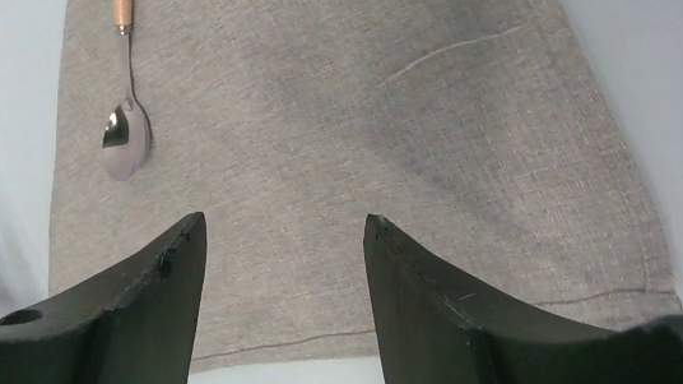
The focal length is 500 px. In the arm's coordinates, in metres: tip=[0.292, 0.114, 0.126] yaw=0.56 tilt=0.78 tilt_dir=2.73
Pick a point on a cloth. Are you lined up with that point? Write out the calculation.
Cloth: at (354, 46)
Spot straight below the gripper: (394, 139)
Error right in the image ≈ -0.021 m
Error up in the image ≈ 0.044 m
Image right, in the arm's axes = (cos(yaw), sin(yaw)) = (cos(0.56), sin(0.56)) = (0.847, 0.531)
Image up, in the arm's axes = (-sin(yaw), cos(yaw)) = (-0.531, 0.847)
Move = error right × image right + error up × image up = -0.021 × (0.847, 0.531) + 0.044 × (-0.531, 0.847) = (-0.041, 0.026) m
Goal = tip + move = (0.292, 0.114) + (-0.041, 0.026) = (0.251, 0.140) m
Length of the move = √((-0.041)² + 0.026²) = 0.049 m
Lined up (within 0.02 m)? 0.049 ≥ 0.02, so no
